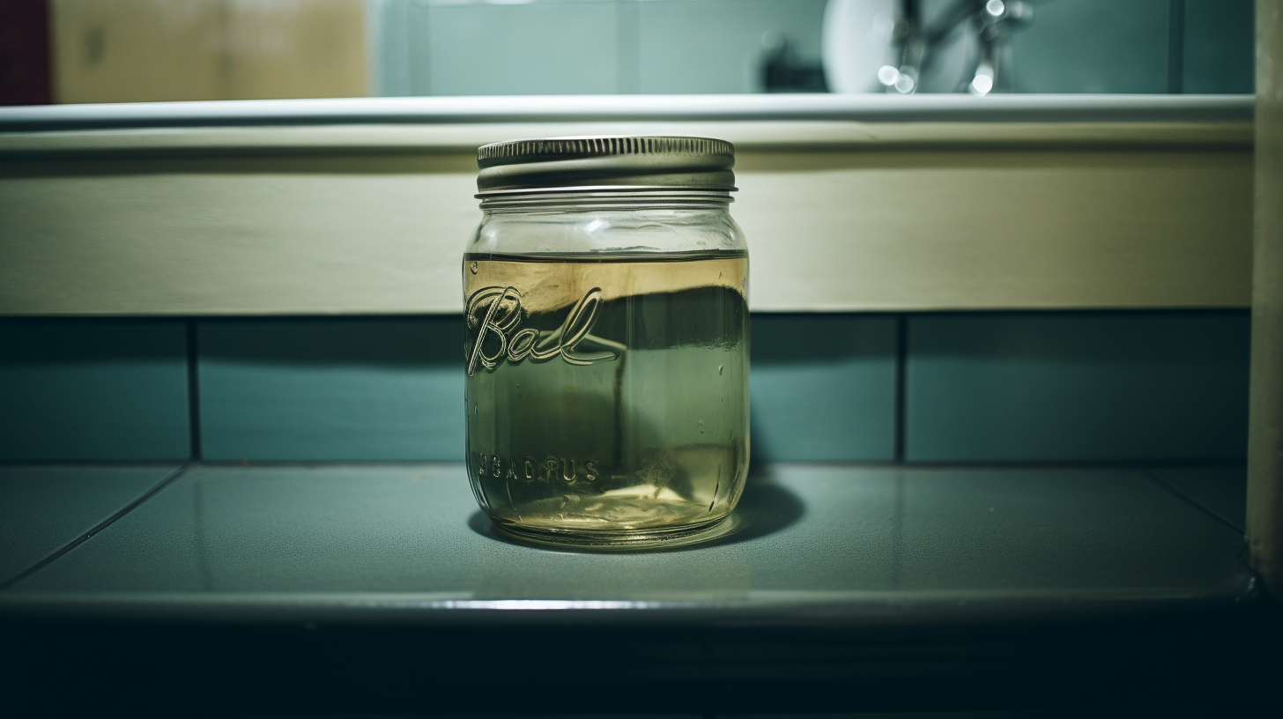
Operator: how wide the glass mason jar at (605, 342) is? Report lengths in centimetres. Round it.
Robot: 8
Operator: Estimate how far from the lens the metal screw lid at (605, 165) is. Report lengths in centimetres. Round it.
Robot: 31
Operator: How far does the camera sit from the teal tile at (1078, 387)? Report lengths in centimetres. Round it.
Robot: 43
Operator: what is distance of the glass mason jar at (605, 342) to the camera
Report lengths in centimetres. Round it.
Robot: 33
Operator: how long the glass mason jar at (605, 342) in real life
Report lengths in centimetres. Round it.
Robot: 12
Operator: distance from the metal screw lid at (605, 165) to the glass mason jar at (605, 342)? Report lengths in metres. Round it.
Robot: 0.05
